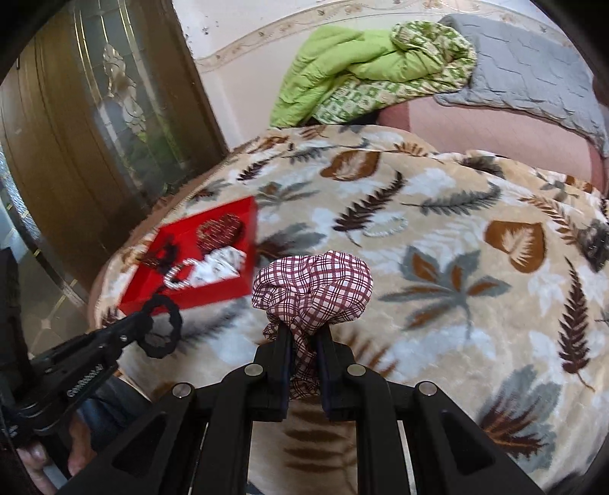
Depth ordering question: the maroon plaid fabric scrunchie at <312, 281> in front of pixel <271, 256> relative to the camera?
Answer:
Yes
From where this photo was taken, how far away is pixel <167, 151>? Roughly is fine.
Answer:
~87cm
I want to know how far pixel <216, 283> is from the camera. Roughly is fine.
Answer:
~28cm
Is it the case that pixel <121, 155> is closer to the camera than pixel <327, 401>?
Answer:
No
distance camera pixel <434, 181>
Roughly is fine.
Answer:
~40cm
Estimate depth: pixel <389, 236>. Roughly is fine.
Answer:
~32cm
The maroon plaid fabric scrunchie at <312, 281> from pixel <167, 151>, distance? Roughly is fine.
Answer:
~111cm
